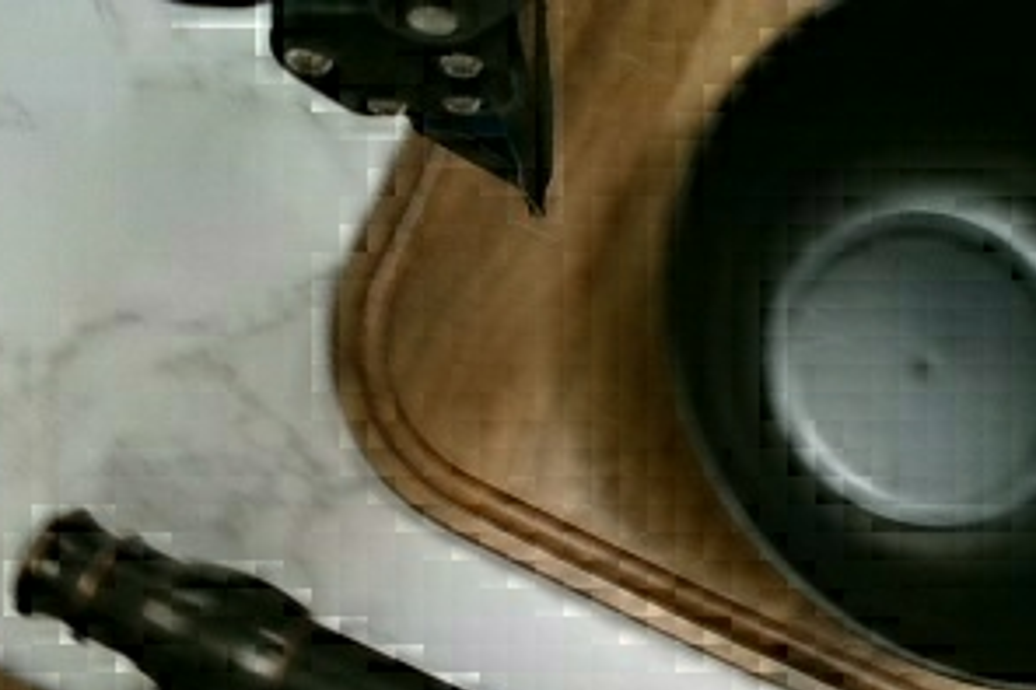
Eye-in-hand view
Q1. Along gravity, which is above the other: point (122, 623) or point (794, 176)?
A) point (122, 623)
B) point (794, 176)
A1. A)

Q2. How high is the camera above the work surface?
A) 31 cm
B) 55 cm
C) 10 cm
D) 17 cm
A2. A)

